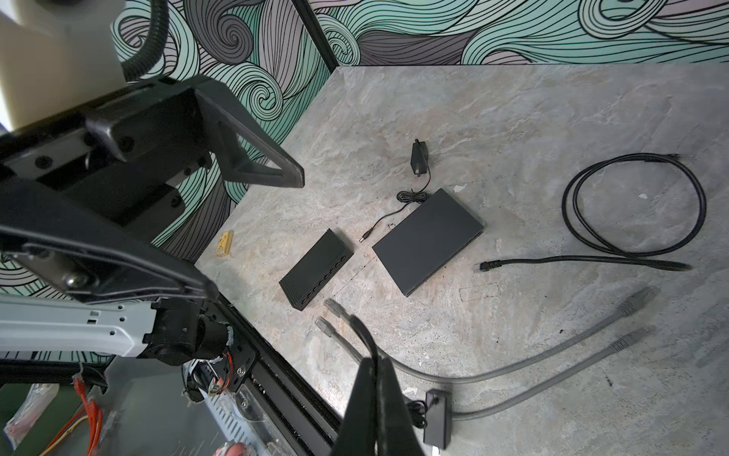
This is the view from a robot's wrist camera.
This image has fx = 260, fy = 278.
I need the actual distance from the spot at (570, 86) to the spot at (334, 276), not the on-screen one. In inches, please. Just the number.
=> 22
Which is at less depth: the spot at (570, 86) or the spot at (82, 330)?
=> spot at (82, 330)
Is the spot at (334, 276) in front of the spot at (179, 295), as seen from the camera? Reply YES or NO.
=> NO
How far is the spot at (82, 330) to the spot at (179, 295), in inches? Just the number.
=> 14
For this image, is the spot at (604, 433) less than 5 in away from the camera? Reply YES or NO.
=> NO
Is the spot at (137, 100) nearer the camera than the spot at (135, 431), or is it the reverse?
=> spot at (137, 100)
